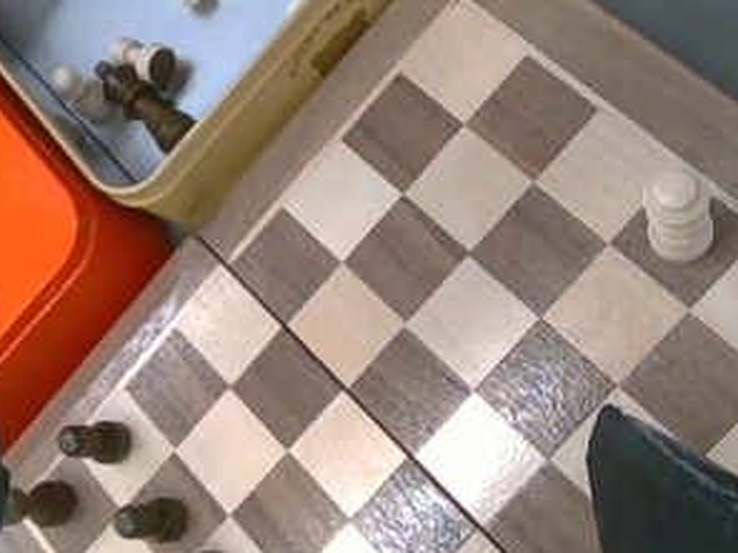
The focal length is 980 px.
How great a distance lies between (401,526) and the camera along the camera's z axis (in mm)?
302

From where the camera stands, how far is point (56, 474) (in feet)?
1.14

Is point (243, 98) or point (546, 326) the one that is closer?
point (546, 326)

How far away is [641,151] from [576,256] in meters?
0.04

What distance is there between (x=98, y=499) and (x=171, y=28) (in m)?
0.19

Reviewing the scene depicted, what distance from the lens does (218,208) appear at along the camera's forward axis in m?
0.35

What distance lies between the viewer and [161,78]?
0.38m

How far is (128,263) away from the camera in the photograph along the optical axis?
347 mm

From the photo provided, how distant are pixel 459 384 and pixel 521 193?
2.46 inches

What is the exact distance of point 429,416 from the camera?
306mm

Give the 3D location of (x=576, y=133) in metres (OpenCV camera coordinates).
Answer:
(0.064, -0.044, 0.309)

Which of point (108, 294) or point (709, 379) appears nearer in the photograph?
point (709, 379)

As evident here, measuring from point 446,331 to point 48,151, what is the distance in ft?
0.51

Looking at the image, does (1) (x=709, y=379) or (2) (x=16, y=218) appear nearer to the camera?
(1) (x=709, y=379)

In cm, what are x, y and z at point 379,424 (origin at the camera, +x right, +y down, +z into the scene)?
(0.3, 4.7, 31.1)

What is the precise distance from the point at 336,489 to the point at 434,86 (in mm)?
135

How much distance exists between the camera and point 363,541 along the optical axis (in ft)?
1.00

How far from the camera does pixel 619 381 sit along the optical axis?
28.9cm

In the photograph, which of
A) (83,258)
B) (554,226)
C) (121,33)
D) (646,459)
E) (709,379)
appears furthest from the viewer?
(121,33)

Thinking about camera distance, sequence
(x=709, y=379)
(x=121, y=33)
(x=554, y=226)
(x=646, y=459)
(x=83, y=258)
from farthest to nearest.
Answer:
(x=121, y=33) > (x=83, y=258) > (x=554, y=226) > (x=709, y=379) > (x=646, y=459)

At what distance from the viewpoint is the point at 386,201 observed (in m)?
0.33

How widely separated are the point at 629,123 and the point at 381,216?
0.270 feet

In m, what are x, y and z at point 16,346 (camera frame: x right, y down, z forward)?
(-0.122, 0.024, 0.333)
